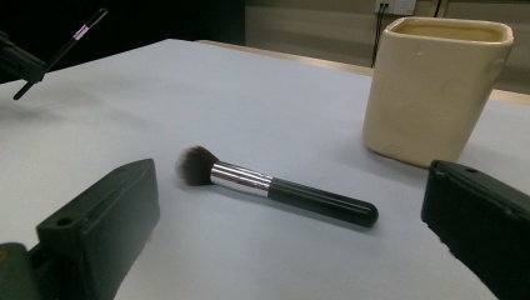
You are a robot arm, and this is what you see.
Prompt: Tell me the distance from the viewpoint to the small brush at pixel (203, 171). I need it in inches.
Response: 8.7 inches

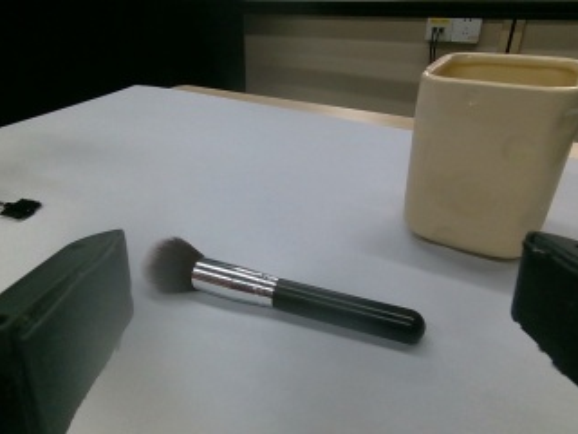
Prompt: Tell me the distance from the viewpoint to the small brush at pixel (179, 270). I need it in inches.
Response: 9.0 inches

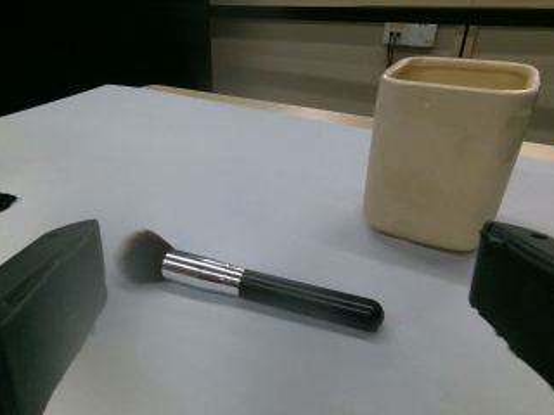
Prompt: Tell me the distance from the viewpoint to the cup at pixel (456, 104). I need it in inches.
Response: 7.9 inches

